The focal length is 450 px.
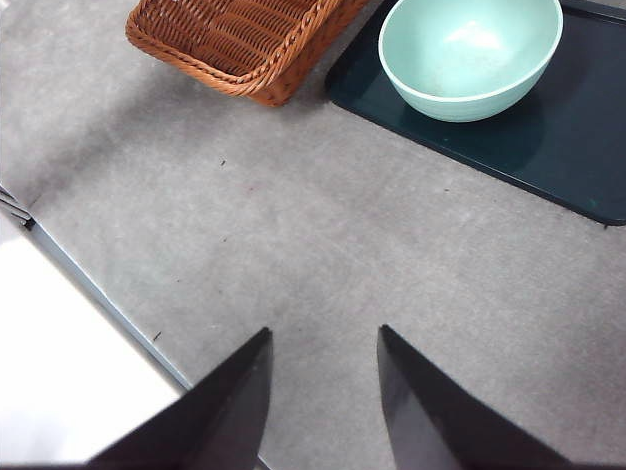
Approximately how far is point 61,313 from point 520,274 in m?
0.369

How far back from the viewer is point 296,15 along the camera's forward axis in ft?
1.441

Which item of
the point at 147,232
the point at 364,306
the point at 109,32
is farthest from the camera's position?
the point at 109,32

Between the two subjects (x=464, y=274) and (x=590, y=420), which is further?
(x=464, y=274)

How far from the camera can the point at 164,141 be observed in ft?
1.444

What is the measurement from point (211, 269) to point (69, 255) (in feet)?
0.496

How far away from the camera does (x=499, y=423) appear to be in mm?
75

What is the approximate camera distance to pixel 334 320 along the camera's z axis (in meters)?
0.317

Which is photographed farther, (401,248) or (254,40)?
(254,40)

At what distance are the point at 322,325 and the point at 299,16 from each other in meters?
0.300

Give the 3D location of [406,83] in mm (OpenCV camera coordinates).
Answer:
(71, -116, 342)

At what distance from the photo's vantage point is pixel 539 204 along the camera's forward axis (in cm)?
30.5

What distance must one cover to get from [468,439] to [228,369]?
0.164 ft

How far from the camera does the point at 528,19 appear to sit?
12.68 inches

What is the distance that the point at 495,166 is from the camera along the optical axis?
1.052 ft

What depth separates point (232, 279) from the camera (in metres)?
0.356

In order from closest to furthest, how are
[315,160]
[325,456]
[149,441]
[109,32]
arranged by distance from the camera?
[149,441] < [325,456] < [315,160] < [109,32]

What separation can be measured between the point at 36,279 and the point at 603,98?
49.0cm

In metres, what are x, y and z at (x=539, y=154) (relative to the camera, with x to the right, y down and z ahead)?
(0.159, -0.057, 0.314)

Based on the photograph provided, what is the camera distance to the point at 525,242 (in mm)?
298

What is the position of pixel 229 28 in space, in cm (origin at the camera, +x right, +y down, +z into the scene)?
(-8.5, -21.1, 46.4)

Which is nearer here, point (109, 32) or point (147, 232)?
point (147, 232)

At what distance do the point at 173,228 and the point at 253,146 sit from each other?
0.329ft
